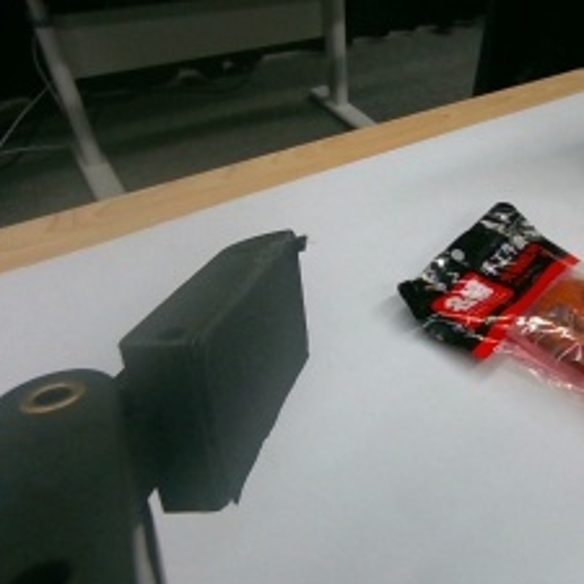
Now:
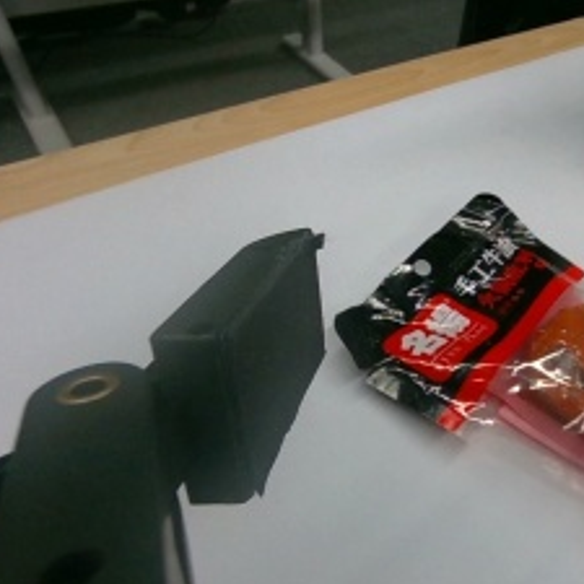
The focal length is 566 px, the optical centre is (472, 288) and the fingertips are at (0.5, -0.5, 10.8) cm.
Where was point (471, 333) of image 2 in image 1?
[494, 298]
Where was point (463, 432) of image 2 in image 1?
[490, 359]
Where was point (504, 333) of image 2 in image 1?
[518, 298]
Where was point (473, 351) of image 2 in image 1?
[496, 309]
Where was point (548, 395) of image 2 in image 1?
[550, 337]
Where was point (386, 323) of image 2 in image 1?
[433, 291]
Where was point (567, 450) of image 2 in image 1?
[562, 372]
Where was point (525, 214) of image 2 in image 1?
[533, 218]
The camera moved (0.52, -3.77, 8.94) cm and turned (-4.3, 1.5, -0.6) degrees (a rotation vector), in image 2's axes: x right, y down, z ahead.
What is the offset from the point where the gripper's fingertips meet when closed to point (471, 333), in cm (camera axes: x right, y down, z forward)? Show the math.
In image 1: (494, 298)
Lens distortion: small
With the camera's turn undone = (494, 298) rotated by (4.3, -1.5, 0.6) degrees = (479, 256)
Shift in y = 256 − 333 = -77 px
Pixels from centre = 256 − 288 = -32 px
Depth = (focal length × move down − pixels from centre × move ahead) ÷ shift = (566 × (-3.77) − (-32) × 8.94) ÷ (-77) = (-2133.82 − (-286.08)) ÷ (-77) = -1847.74 ÷ (-77) = 24.0 cm
Right of the camera = (x − centre x) × depth ÷ focal length = (471 − 472) × 24.0 ÷ 566 = 0.0 cm
Down from the camera = (y − centre y) × depth ÷ focal length = (333 − 288) × 24.0 ÷ 566 = 1.9 cm
From the fingertips = (right, down, depth) − fingertips = (0.0, 1.9, 24.0) − (0.5, -0.5, 10.8) = (-0.5, 2.4, 13.2) cm
Would the fingertips close on that exact spot? no
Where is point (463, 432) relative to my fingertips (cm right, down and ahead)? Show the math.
In image 1: (490, 359)
Lens distortion: small
With the camera's turn undone = (490, 359) rotated by (4.3, -1.5, 0.6) degrees = (475, 316)
Shift in y = 316 − 432 = -116 px
Pixels from centre = 316 − 288 = 28 px
Depth = (focal length × move down − pixels from centre × move ahead) ÷ shift = (566 × (-3.77) − 28 × 8.94) ÷ (-116) = (-2133.82 − 250.32) ÷ (-116) = -2384.14 ÷ (-116) = 20.6 cm
Right of the camera = (x − centre x) × depth ÷ focal length = (463 − 472) × 20.6 ÷ 566 = -0.3 cm
Down from the camera = (y − centre y) × depth ÷ focal length = (432 − 288) × 20.6 ÷ 566 = 5.2 cm
From the fingertips = (right, down, depth) − fingertips = (-0.3, 5.2, 20.6) − (0.5, -0.5, 10.8) = (-0.8, 5.7, 9.8) cm
Would the fingertips close on that exact spot? no
